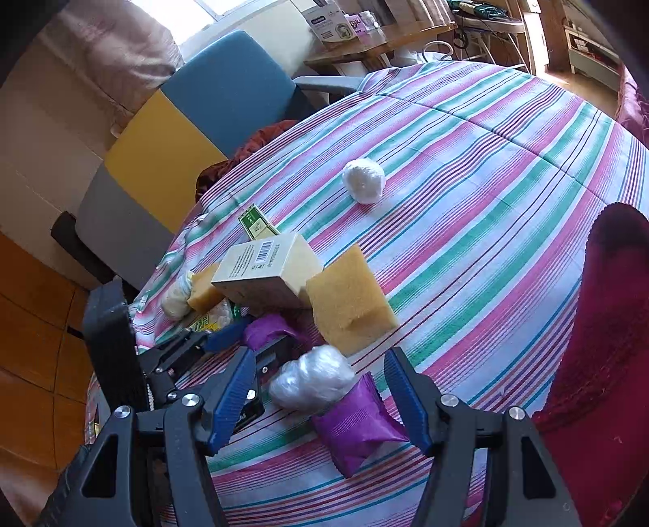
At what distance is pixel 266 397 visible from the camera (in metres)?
0.210

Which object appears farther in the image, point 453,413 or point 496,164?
point 496,164

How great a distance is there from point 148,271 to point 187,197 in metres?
0.413

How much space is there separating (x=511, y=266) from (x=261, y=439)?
26.1 centimetres

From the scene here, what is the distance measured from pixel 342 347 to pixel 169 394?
0.133 m

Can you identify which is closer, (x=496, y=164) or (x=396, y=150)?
(x=496, y=164)

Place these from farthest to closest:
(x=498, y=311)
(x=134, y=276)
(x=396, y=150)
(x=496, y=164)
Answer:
(x=134, y=276) → (x=396, y=150) → (x=496, y=164) → (x=498, y=311)

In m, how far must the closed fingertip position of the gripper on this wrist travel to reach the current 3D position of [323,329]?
0.047

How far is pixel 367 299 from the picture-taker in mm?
169

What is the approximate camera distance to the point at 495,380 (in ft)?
0.415

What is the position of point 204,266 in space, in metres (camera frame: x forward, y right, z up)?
(0.373, -0.185, 0.026)

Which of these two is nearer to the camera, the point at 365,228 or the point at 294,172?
the point at 365,228

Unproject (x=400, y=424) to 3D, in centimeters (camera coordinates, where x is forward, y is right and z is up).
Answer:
(13.4, 5.2, -9.0)

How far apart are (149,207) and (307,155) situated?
78.9cm

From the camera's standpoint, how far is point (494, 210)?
17.7 centimetres

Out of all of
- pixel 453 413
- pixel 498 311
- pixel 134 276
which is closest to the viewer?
pixel 453 413

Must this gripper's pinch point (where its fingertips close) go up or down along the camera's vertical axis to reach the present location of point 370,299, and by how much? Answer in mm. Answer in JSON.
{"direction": "up", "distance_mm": 25}

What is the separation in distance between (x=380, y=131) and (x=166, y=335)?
46.1 cm

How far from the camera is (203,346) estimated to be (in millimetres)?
202

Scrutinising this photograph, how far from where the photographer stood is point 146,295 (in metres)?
0.476

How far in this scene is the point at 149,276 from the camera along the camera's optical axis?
96.4cm

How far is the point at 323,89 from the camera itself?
1.885 feet

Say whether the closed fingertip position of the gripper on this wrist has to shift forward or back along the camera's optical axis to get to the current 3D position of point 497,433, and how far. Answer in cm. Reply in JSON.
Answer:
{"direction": "back", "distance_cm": 7.4}

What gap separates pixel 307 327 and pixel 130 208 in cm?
98.7

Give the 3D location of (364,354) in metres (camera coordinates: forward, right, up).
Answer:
(0.187, 0.036, -0.056)

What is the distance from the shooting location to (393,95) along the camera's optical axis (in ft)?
1.111

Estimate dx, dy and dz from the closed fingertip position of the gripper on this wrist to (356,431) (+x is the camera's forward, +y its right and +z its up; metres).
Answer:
(0.006, 0.022, -0.057)
